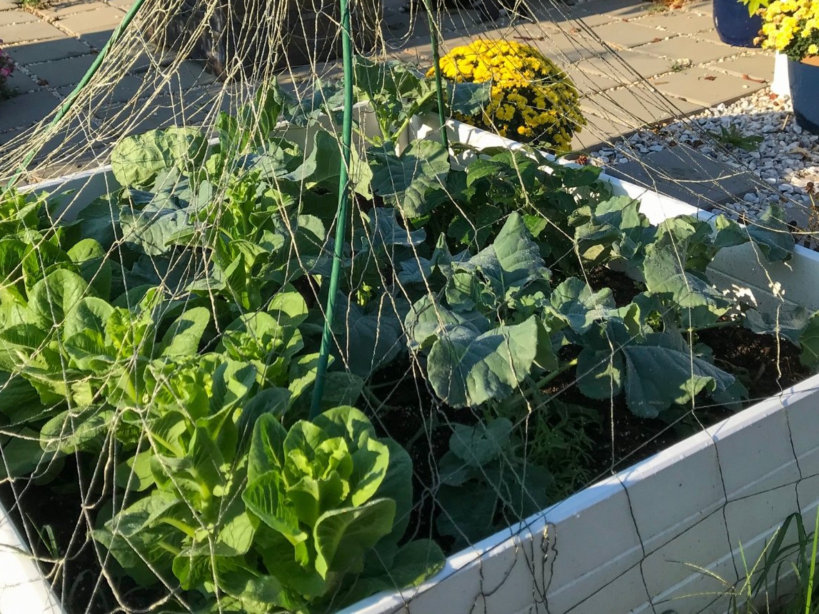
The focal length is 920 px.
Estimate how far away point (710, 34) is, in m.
5.516
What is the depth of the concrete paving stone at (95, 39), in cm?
561.7
